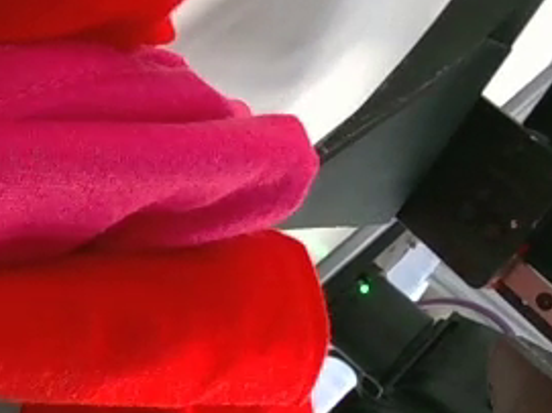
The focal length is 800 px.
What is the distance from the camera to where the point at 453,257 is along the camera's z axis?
260mm

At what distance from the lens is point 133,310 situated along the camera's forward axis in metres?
0.114

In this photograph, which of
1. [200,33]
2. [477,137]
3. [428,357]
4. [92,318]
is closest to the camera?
[92,318]

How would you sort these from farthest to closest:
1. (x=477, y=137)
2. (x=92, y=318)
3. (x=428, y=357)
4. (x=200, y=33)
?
1. (x=428, y=357)
2. (x=477, y=137)
3. (x=200, y=33)
4. (x=92, y=318)

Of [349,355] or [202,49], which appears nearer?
[202,49]

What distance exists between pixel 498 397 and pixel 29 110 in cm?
9.5

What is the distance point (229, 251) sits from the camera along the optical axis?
0.136 metres

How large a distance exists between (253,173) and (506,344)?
0.055 m

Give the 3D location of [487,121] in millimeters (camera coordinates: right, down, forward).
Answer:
(64, -26, 252)

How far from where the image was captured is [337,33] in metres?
0.292

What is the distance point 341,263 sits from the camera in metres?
0.529

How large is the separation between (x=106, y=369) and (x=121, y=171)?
27 millimetres

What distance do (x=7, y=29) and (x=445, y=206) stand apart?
0.175 meters

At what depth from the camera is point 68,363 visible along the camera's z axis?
0.340 ft

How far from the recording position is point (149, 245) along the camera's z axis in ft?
0.405

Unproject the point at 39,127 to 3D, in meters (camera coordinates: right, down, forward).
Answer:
(-0.030, -0.010, 0.102)

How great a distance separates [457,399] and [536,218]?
296mm

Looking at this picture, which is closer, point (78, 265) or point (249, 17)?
point (78, 265)

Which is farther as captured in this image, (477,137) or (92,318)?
(477,137)

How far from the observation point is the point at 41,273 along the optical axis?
0.348 ft

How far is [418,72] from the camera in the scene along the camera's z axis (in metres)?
0.227

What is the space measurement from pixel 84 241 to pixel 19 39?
31 mm

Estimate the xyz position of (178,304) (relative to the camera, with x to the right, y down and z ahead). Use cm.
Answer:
(-1.5, 1.5, 12.1)
